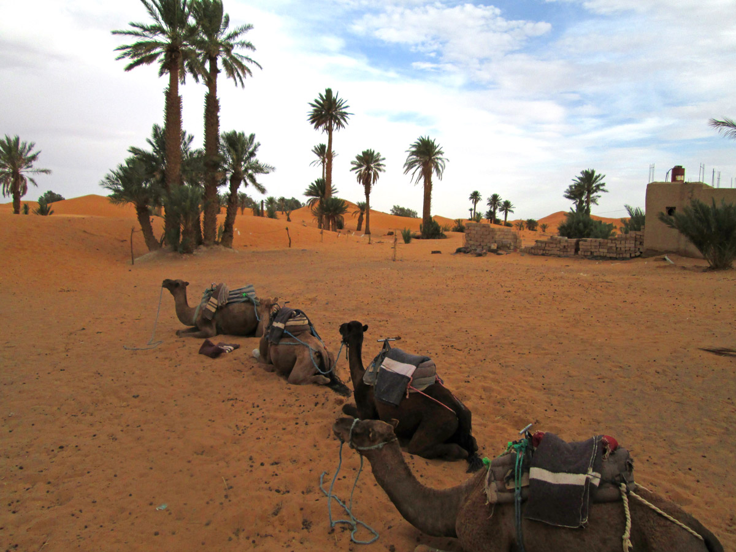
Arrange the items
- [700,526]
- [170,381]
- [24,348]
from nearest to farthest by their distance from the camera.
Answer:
1. [700,526]
2. [170,381]
3. [24,348]

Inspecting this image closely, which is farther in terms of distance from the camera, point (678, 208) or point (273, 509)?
point (678, 208)

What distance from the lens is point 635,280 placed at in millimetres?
12711

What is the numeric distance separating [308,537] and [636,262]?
19481 mm

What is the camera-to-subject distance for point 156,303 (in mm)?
11594

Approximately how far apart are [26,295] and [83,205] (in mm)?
56354

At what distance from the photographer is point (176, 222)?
23.3m

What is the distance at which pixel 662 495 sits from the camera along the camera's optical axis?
12.0ft

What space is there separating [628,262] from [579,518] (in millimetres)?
19654

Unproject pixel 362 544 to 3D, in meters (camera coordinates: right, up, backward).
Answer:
(-0.04, -1.85, -3.02)

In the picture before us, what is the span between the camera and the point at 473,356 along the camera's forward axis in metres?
7.12

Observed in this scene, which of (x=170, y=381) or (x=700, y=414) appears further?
(x=170, y=381)

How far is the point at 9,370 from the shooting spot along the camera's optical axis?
6.34 m

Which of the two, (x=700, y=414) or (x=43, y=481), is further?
(x=700, y=414)

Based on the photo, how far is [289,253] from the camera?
24750 millimetres

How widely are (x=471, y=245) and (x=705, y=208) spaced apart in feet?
43.4

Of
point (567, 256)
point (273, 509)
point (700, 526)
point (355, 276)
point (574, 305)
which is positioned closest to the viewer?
point (700, 526)

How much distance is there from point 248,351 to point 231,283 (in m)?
8.36

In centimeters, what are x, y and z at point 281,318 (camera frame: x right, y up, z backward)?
(-120, -58, -605)

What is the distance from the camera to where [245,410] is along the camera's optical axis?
5141 millimetres

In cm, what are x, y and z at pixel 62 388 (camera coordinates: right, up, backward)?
(-394, -145, -568)

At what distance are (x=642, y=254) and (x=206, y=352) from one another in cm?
1952

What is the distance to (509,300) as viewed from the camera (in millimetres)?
10969
